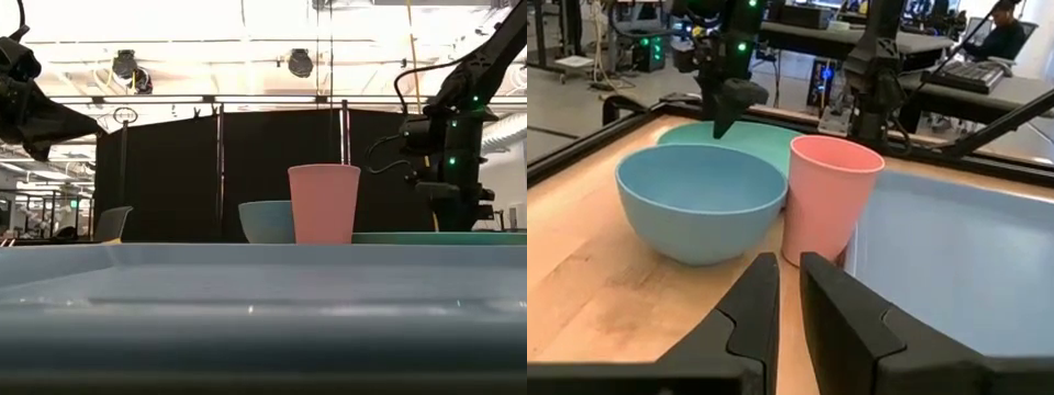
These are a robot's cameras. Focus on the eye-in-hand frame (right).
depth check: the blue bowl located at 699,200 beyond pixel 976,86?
Nope
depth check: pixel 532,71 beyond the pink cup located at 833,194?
Yep
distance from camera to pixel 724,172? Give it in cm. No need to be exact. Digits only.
43
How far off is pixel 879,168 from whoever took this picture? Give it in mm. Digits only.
367
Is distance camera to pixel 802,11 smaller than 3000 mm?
Yep
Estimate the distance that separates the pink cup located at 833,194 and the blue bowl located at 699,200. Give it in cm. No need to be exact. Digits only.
15
